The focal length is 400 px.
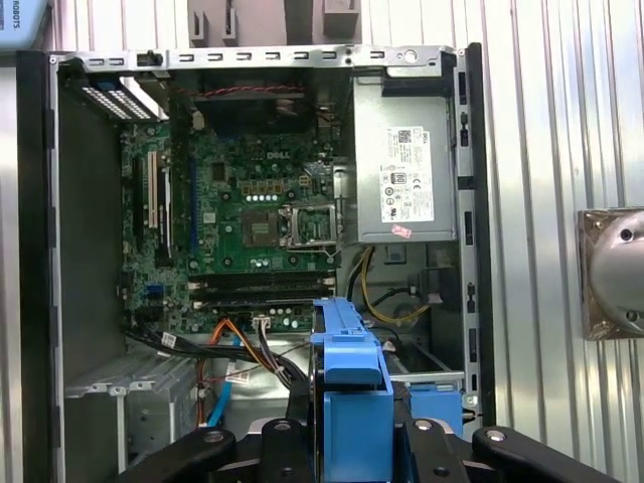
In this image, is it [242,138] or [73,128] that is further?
[242,138]

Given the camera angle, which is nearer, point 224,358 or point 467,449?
point 467,449

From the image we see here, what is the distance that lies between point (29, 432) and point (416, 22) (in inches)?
22.41

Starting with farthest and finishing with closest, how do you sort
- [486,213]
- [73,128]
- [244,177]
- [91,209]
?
[244,177] > [91,209] > [73,128] > [486,213]

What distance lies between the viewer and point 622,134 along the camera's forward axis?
49.5 centimetres

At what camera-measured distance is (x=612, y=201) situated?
49.2 centimetres

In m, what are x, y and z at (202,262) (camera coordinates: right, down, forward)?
(-0.133, 0.018, 0.455)

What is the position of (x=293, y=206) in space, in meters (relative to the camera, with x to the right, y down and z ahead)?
(-0.029, -0.044, 0.451)

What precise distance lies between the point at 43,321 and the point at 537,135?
0.551 m

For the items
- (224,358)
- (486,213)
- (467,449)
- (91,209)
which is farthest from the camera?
(224,358)

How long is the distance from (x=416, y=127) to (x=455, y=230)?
0.295ft

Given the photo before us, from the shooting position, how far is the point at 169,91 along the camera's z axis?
1.193 feet

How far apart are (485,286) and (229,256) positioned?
0.900ft

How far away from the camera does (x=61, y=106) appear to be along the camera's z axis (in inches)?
12.39

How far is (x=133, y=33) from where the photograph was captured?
1.577ft

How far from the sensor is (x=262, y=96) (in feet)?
1.049

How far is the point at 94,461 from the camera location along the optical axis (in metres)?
0.362

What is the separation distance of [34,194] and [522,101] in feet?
1.725

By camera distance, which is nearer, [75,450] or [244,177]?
[75,450]

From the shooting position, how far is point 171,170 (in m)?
0.388

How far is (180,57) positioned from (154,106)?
130 mm

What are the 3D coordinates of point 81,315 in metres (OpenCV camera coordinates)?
(-0.205, 0.060, 0.341)

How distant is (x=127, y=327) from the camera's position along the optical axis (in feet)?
1.359
